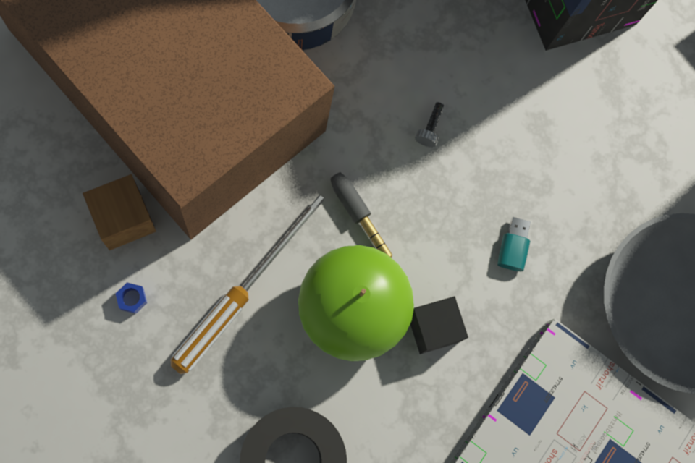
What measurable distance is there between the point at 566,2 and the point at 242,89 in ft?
0.692

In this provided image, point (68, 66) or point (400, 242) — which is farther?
point (400, 242)

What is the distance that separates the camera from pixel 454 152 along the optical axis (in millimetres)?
585

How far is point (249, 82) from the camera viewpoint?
50.2 cm

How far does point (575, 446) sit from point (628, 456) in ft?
0.104

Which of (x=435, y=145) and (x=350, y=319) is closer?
(x=350, y=319)

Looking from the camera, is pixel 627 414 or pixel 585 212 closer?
pixel 627 414

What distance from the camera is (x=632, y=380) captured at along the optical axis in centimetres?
54.5

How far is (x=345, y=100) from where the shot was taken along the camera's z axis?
0.587 metres

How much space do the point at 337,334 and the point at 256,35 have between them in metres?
0.174

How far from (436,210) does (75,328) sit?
233 millimetres

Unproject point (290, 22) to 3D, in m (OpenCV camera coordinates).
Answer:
(-0.035, -0.129, 0.558)

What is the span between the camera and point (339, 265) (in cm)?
50.3

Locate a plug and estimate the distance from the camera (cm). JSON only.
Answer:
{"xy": [515, 245], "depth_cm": 56.4}

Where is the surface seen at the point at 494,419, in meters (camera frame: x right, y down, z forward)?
(0.087, 0.111, 0.532)

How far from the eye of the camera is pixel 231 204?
1.822ft

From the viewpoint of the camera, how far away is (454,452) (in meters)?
0.541

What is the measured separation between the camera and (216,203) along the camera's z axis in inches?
20.82
